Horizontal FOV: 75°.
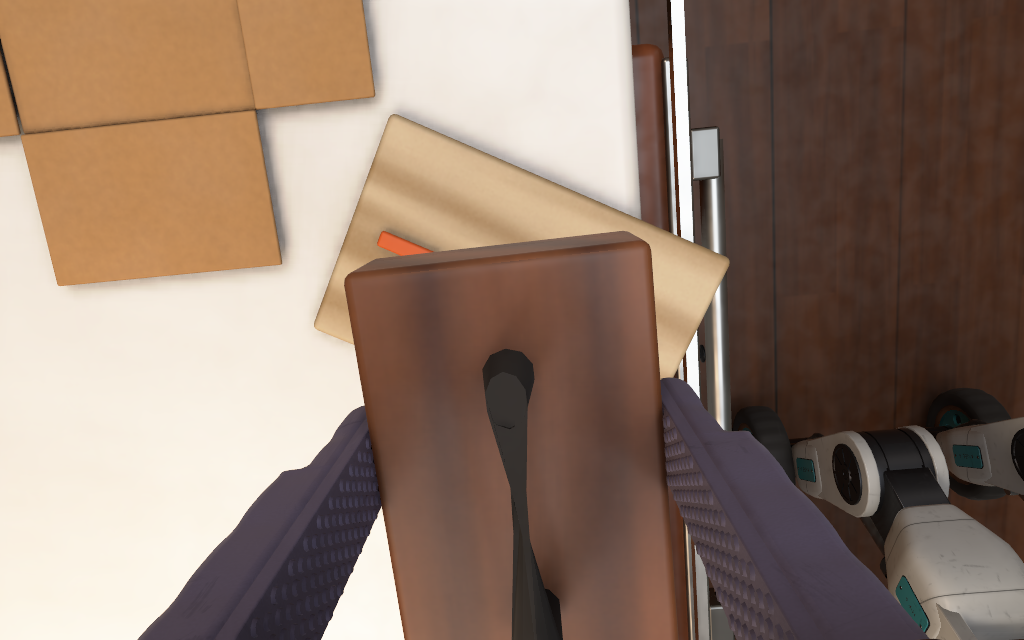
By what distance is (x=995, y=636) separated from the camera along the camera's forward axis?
740 millimetres

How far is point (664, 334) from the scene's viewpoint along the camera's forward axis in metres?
0.41

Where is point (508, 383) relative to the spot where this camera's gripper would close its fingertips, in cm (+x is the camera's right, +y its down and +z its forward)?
(-0.3, -1.9, -5.2)

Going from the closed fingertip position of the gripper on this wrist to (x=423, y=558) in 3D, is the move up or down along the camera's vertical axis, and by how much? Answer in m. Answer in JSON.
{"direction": "down", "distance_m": 0.033}

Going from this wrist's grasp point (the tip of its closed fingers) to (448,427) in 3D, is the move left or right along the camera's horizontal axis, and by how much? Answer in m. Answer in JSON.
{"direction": "left", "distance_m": 0.019}

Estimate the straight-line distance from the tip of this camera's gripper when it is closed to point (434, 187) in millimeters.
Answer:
222

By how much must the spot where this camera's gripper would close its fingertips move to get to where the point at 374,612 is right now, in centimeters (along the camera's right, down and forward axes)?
(-9.8, 17.0, 25.7)

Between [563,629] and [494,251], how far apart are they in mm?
110

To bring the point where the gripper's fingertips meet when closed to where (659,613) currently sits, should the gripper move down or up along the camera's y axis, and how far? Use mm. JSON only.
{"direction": "down", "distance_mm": 50}

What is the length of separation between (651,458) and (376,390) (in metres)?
0.08

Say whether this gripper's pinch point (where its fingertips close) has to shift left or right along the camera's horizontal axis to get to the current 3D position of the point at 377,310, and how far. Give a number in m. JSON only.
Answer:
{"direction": "left", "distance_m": 0.037}

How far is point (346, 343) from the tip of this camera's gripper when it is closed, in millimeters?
241

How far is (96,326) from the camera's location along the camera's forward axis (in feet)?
1.38

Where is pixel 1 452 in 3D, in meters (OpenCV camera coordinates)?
(-0.339, 0.088, 0.442)

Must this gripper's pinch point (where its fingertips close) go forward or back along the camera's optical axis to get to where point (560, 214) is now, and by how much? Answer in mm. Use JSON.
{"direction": "forward", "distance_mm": 188}

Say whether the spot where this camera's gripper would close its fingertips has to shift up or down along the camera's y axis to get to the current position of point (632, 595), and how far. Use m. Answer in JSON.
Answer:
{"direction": "down", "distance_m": 0.044}

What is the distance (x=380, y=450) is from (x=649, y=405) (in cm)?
7.3

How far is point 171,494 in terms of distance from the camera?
0.45m

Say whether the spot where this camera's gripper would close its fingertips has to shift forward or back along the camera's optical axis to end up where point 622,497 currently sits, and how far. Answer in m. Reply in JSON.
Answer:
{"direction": "back", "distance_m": 0.024}

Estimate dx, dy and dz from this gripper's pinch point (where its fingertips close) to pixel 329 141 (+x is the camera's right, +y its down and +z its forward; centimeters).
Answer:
(-11.1, -13.9, 18.9)
